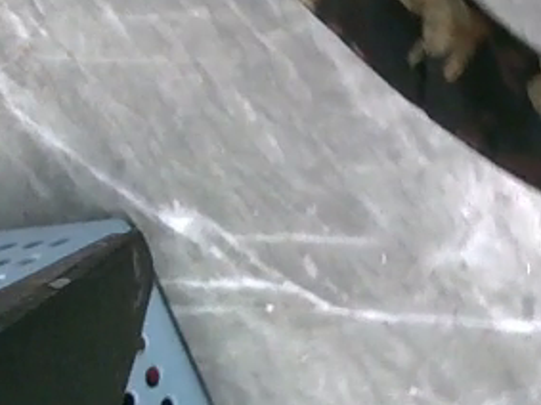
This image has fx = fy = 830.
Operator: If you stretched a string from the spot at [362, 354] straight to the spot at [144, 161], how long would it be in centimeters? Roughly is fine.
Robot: 11
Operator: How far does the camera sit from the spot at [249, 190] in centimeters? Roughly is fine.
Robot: 30
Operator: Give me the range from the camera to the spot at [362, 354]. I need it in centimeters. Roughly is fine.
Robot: 30
